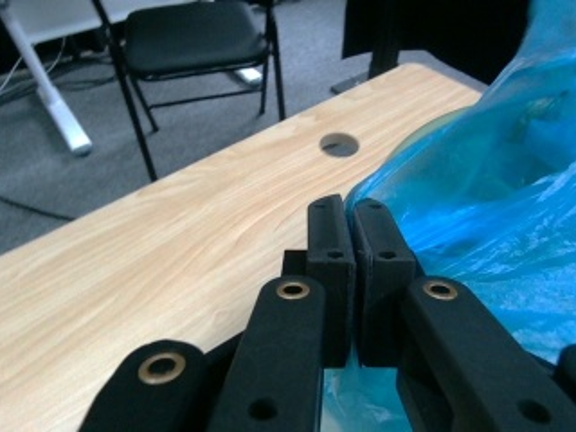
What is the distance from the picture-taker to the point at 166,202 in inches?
17.04

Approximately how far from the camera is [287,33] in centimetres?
206.8

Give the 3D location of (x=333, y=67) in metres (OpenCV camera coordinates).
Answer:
(0.216, -0.693, 1.815)

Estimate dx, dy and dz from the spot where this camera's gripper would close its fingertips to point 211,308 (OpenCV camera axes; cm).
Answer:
(-8.2, 7.3, 23.3)

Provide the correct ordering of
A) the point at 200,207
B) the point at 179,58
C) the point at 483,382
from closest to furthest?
the point at 483,382 < the point at 200,207 < the point at 179,58

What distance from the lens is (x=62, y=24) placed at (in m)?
1.506

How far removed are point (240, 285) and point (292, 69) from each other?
64.34 inches

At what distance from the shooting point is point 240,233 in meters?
0.401

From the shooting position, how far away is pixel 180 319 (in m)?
0.339

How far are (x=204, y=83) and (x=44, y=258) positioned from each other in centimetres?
147.9

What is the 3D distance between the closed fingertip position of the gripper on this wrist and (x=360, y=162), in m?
0.372

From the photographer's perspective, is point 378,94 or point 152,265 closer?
point 152,265

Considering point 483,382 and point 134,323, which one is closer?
point 483,382

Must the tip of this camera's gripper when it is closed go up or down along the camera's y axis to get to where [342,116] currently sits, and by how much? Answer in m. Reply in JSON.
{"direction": "up", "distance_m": 0.145}

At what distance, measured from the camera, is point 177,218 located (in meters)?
0.416

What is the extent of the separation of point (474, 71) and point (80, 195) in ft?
4.751

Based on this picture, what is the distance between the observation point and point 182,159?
1.401 m

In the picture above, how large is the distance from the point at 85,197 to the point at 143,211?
1011mm

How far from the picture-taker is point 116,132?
60.05 inches

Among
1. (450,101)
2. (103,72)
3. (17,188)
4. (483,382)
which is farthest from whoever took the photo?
(103,72)

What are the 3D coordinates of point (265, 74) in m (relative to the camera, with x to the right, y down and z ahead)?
(-0.075, -0.482, 1.338)

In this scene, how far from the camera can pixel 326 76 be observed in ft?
5.800

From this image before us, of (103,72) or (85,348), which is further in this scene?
(103,72)

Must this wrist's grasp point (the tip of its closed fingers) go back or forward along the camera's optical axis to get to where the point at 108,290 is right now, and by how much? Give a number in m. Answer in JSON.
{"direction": "forward", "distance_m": 0.248}

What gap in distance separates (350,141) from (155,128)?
1.179 metres

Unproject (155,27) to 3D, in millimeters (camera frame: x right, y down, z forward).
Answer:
(-371, -529, 1113)

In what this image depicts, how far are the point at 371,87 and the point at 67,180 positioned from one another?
3.825ft
